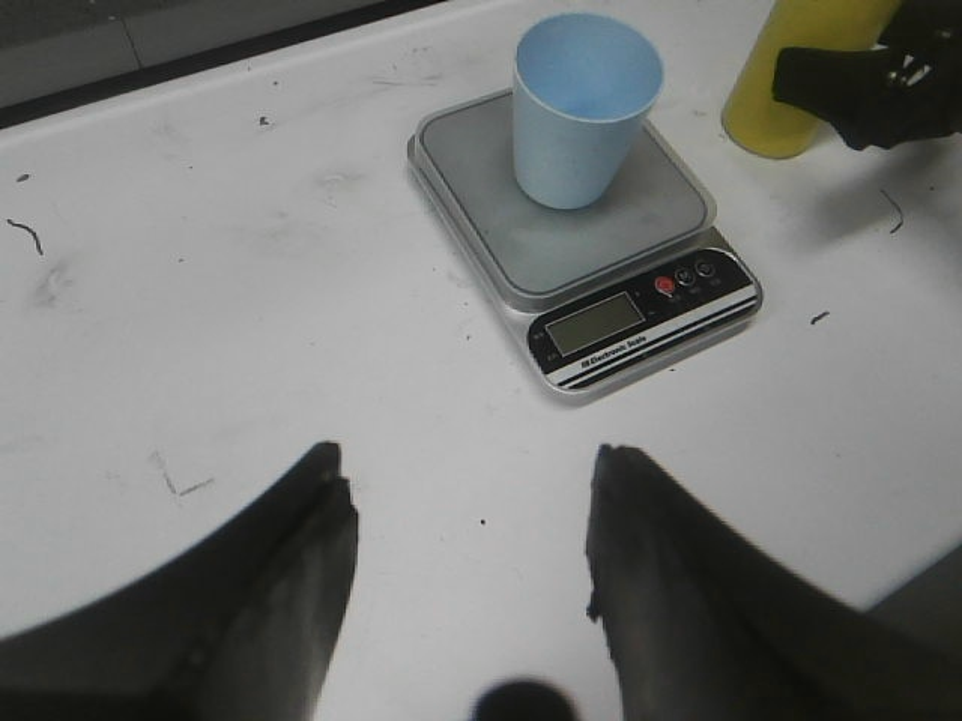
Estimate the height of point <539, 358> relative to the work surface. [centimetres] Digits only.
2.1

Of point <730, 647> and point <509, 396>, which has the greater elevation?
point <730, 647>

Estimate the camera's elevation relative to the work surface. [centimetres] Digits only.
36.7

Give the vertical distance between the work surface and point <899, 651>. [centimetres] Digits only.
29.7

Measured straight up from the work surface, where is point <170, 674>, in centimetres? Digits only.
29.8

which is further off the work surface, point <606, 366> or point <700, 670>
point <700, 670>

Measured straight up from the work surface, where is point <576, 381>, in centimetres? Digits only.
2.0

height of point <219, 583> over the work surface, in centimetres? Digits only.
28.5

